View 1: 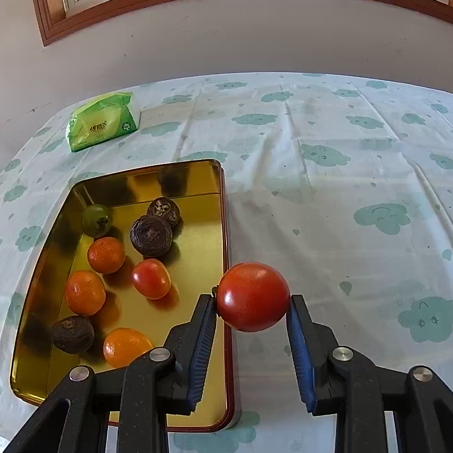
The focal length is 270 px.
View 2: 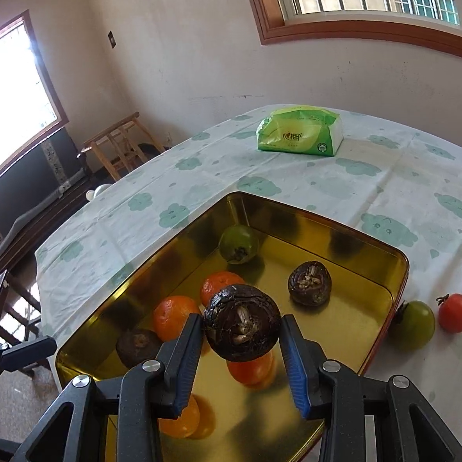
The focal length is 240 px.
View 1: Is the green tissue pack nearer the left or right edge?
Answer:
left
